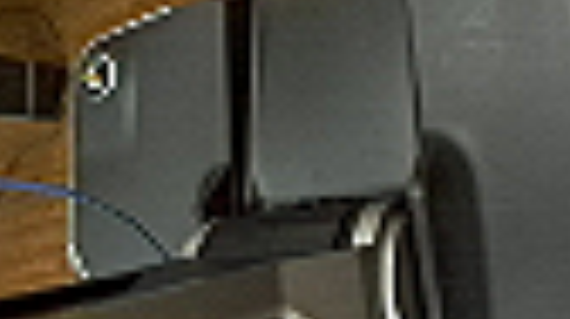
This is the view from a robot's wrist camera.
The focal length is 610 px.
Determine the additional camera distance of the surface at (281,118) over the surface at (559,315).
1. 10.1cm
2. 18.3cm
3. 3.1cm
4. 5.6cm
2.
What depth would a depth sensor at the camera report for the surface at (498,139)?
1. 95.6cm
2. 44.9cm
2.
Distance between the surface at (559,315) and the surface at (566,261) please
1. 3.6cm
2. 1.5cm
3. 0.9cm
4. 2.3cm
1.
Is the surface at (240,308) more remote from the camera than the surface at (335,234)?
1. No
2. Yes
1.
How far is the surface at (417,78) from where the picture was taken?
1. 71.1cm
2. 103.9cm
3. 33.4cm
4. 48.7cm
4.
